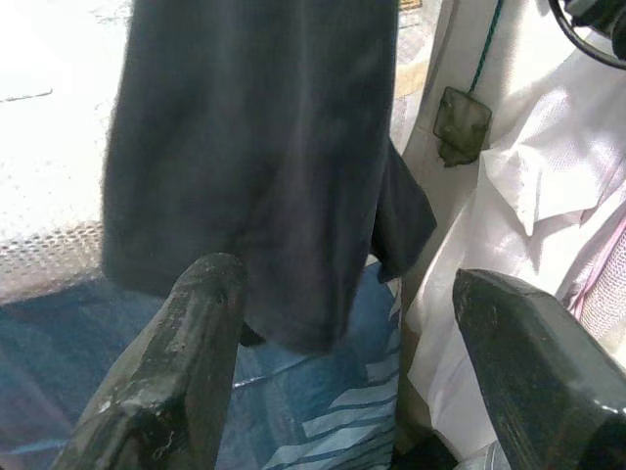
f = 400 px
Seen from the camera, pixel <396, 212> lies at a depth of 26 cm.
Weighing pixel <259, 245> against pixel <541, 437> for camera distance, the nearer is pixel <541, 437>.
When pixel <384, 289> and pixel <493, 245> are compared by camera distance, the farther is pixel <384, 289>.
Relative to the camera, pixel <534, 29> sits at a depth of 43 cm.
